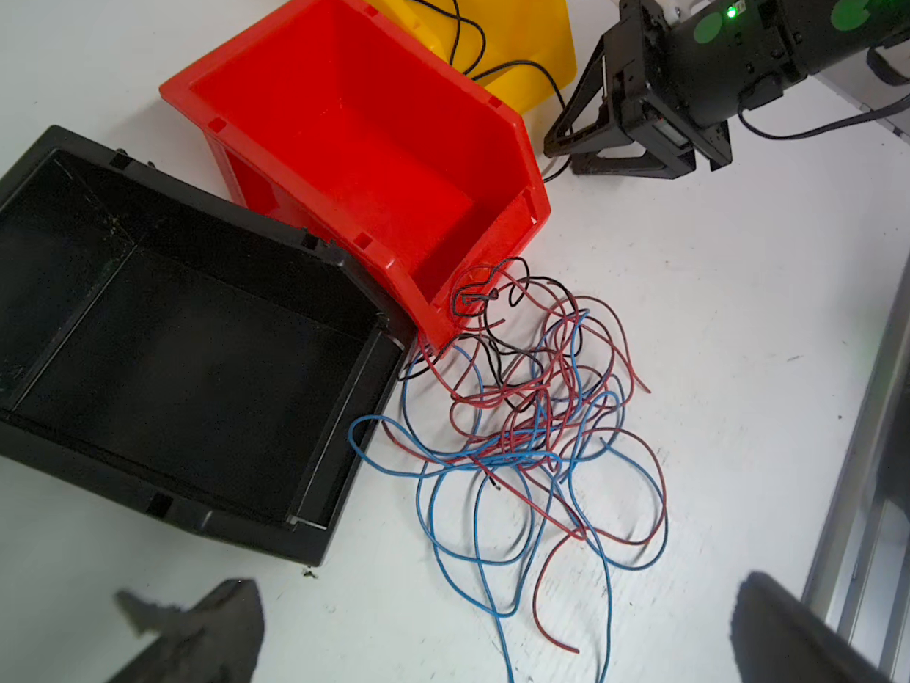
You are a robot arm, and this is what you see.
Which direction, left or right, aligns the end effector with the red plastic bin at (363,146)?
Left
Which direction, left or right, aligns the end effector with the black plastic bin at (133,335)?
Left
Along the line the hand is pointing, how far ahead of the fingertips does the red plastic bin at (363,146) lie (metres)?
~0.291 metres
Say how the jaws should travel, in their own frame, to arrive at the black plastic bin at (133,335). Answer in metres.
Left: 0.195 metres, then down: 0.039 metres, then forward: 0.169 metres
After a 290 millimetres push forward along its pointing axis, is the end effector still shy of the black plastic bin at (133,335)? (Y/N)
N
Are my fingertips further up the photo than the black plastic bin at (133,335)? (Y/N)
N
